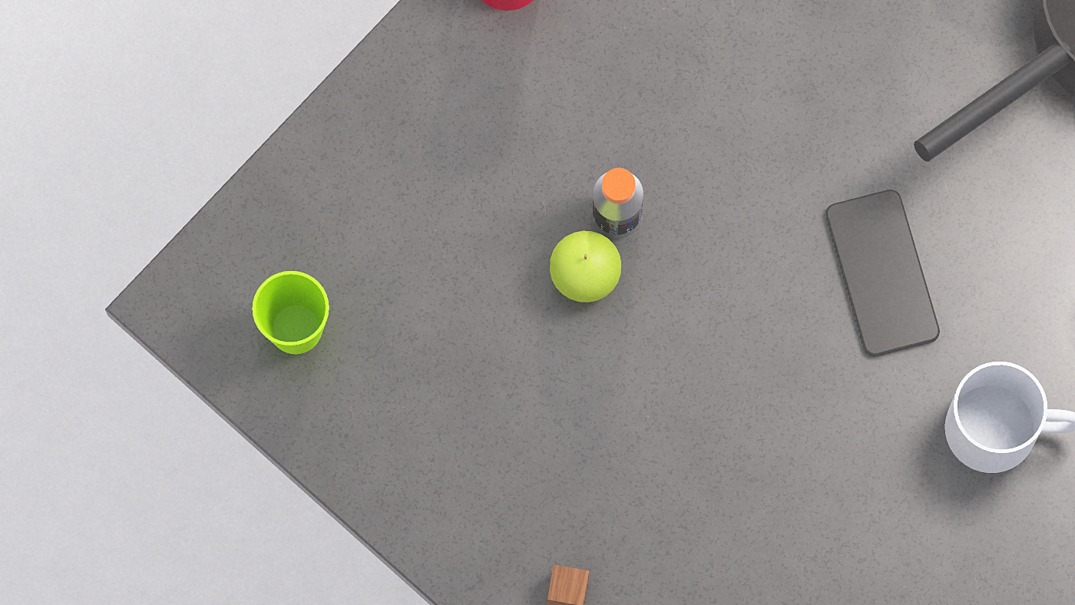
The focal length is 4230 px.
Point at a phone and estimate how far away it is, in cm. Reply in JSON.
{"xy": [882, 272], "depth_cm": 384.4}
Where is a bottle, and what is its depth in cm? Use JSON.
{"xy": [617, 203], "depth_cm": 377.1}
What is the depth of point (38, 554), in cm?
458.7
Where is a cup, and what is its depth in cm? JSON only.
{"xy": [291, 311], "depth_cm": 384.2}
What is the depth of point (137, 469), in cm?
460.9
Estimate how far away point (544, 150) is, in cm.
388.1
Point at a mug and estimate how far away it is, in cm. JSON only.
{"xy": [1000, 417], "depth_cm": 381.6}
